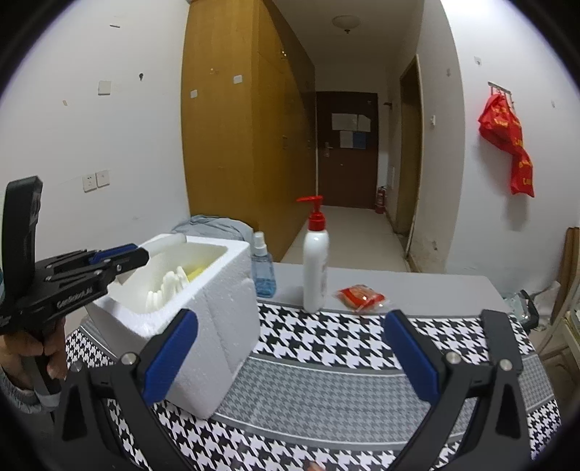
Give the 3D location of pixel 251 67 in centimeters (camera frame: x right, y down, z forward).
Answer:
(-24.9, -113.4, 105.3)

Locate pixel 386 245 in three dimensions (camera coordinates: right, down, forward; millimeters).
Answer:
(1098, -16, 2395)

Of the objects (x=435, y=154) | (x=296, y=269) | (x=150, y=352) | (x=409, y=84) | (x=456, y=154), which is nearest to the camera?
(x=150, y=352)

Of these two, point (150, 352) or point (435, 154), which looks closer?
point (150, 352)

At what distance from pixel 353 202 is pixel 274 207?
2.350m

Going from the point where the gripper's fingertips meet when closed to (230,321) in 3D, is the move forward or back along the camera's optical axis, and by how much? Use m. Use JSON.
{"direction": "forward", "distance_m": 0.108}

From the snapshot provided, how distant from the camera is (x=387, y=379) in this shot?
24.3 centimetres

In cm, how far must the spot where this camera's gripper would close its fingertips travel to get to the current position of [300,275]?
37.0

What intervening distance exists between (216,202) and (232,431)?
1.519 m

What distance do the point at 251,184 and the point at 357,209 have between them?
2.706 m

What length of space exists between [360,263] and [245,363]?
6.290 ft

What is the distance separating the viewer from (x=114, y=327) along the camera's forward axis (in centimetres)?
14.9

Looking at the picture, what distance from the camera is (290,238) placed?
242.3cm

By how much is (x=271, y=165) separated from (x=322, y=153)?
2.245 metres

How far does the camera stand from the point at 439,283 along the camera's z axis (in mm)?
432

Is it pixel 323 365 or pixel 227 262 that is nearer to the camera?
pixel 227 262

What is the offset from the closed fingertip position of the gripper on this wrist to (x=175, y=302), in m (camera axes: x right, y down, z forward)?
(-0.098, 0.011, 0.036)

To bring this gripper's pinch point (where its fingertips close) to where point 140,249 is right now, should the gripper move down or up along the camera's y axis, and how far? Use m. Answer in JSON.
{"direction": "up", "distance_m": 0.033}

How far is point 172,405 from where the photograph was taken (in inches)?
8.10

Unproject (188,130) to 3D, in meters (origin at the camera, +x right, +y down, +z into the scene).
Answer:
(-0.746, -0.842, 1.336)

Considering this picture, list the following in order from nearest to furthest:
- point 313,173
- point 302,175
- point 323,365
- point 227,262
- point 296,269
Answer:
point 227,262, point 323,365, point 296,269, point 302,175, point 313,173

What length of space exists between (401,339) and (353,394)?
21.0cm

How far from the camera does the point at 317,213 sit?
0.339 meters

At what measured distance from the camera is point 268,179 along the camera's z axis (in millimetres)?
1615

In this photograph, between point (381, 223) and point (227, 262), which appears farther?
point (381, 223)

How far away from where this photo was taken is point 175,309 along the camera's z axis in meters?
0.156

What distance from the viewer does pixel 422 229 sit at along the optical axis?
1.653 metres
